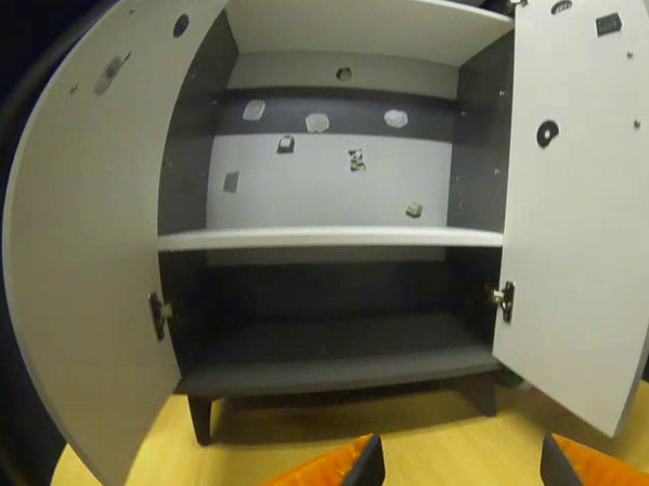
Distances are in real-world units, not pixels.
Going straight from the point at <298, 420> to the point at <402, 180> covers 528 millimeters.
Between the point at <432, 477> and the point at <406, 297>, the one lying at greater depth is the point at <406, 297>.
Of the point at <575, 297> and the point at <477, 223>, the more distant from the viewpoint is the point at <477, 223>.
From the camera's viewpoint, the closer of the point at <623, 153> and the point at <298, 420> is the point at <623, 153>.
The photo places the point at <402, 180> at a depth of 667 millimeters.
